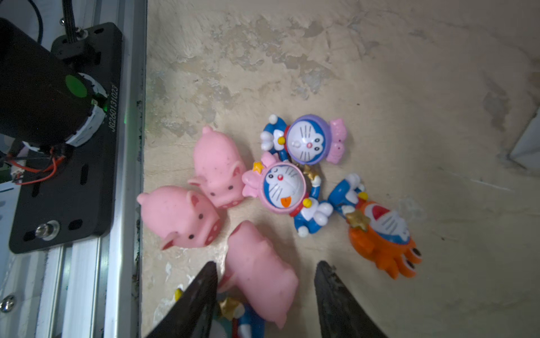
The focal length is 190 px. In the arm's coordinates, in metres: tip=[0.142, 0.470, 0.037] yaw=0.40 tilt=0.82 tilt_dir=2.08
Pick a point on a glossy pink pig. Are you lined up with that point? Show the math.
Glossy pink pig: pixel (261, 281)
Where the gripper would land if it went straight down: (265, 275)
Gap right in the image ≈ -0.001 m
Gap up in the image ≈ -0.002 m
Image right, in the arm's axes = (cos(yaw), sin(yaw)) = (cos(0.40), sin(0.40)) = (0.921, 0.389)
Image up, in the arm's axes = (-sin(yaw), cos(yaw)) = (-0.389, 0.921)
Move = gap right × image right + gap up × image up = -0.001 × (0.921, 0.389) + (-0.002) × (-0.389, 0.921) = (0.000, -0.002) m
New position = tip + move = (0.142, 0.470) + (0.000, -0.002) = (0.142, 0.468) m
Distance to move = √(0.000² + (-0.002)²) = 0.002 m
Lined up (within 0.02 m)? 0.002 < 0.02, so yes
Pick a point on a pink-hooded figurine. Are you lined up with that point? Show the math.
Pink-hooded figurine: pixel (282, 190)
Where the gripper would land if it went straight down: (265, 275)
Gap right in the image ≈ 0.010 m
Gap up in the image ≈ 0.039 m
Image right, in the arm's axes = (cos(yaw), sin(yaw)) = (cos(0.40), sin(0.40)) = (0.921, 0.389)
Image up, in the arm's axes = (-sin(yaw), cos(yaw)) = (-0.389, 0.921)
Move = gap right × image right + gap up × image up = 0.010 × (0.921, 0.389) + 0.039 × (-0.389, 0.921) = (-0.006, 0.040) m
New position = tip + move = (0.142, 0.470) + (-0.006, 0.040) = (0.136, 0.510) m
Distance to move = √((-0.006)² + 0.040²) = 0.040 m
Lined up (within 0.02 m)? 0.040 ≥ 0.02, so no
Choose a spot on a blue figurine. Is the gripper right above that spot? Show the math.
Blue figurine: pixel (242, 322)
Where the gripper would land if it went straight down: (265, 275)
Gap right in the image ≈ -0.012 m
Gap up in the image ≈ -0.021 m
Image right, in the arm's axes = (cos(yaw), sin(yaw)) = (cos(0.40), sin(0.40)) = (0.921, 0.389)
Image up, in the arm's axes = (-sin(yaw), cos(yaw)) = (-0.389, 0.921)
Move = gap right × image right + gap up × image up = -0.012 × (0.921, 0.389) + (-0.021) × (-0.389, 0.921) = (-0.003, -0.024) m
New position = tip + move = (0.142, 0.470) + (-0.003, -0.024) = (0.139, 0.446) m
Distance to move = √((-0.003)² + (-0.024)²) = 0.024 m
Lined up (within 0.02 m)? 0.024 ≥ 0.02, so no
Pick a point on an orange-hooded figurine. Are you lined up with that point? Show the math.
Orange-hooded figurine: pixel (382, 234)
Where the gripper would land if it went straight down: (265, 275)
Gap right in the image ≈ 0.057 m
Gap up in the image ≈ 0.017 m
Image right, in the arm's axes = (cos(yaw), sin(yaw)) = (cos(0.40), sin(0.40)) = (0.921, 0.389)
Image up, in the arm's axes = (-sin(yaw), cos(yaw)) = (-0.389, 0.921)
Move = gap right × image right + gap up × image up = 0.057 × (0.921, 0.389) + 0.017 × (-0.389, 0.921) = (0.046, 0.038) m
New position = tip + move = (0.142, 0.470) + (0.046, 0.038) = (0.188, 0.508) m
Distance to move = √(0.046² + 0.038²) = 0.060 m
Lined up (within 0.02 m)? 0.060 ≥ 0.02, so no
